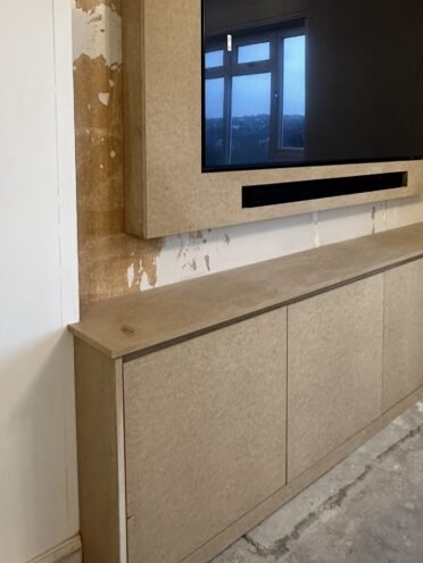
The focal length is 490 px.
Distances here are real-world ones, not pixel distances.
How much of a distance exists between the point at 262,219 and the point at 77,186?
74cm

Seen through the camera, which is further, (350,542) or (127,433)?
(350,542)

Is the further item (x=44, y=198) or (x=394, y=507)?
(x=394, y=507)

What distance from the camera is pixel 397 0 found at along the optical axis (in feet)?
7.48

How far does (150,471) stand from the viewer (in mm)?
1567

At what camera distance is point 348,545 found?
178 cm

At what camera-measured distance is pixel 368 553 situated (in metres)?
1.74

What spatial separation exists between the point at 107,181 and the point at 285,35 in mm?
914

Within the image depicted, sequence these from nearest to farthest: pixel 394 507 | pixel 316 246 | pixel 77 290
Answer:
pixel 77 290 → pixel 394 507 → pixel 316 246

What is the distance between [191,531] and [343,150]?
5.25 ft

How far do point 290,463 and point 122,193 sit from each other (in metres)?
1.15

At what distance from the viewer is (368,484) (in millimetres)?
2044

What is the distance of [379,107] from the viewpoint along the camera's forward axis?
2349 mm

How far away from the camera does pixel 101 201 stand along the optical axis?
1.70 meters

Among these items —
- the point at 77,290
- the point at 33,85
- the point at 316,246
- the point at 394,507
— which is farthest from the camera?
the point at 316,246

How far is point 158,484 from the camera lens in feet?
5.23

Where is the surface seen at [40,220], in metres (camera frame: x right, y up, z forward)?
(-0.47, 0.19, 1.47)

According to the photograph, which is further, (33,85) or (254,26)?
(254,26)

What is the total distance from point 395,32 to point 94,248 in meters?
1.89

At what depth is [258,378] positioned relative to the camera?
69.6 inches

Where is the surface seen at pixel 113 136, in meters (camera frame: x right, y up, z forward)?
(-0.32, 0.49, 1.66)

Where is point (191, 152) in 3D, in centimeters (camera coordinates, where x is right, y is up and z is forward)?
(-7, 45, 168)

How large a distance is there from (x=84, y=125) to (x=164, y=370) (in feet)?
2.61
